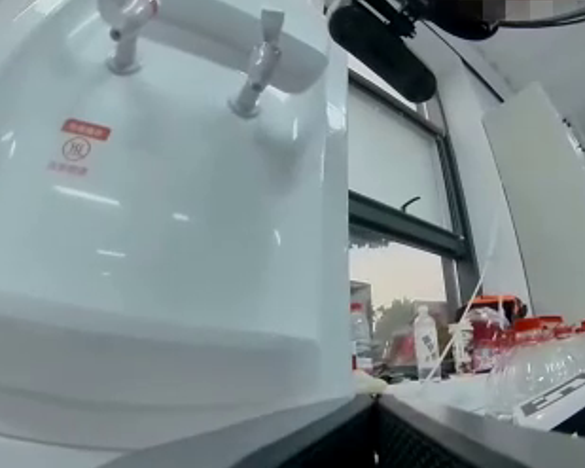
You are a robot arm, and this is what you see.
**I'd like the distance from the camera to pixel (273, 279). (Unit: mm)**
201

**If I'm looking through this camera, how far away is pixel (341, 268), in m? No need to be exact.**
0.21

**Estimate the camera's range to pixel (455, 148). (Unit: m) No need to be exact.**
1.62

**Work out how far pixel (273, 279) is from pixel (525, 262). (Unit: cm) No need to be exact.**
139

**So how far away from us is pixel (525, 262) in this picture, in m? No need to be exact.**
1.05

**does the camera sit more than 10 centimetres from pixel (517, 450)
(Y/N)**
N

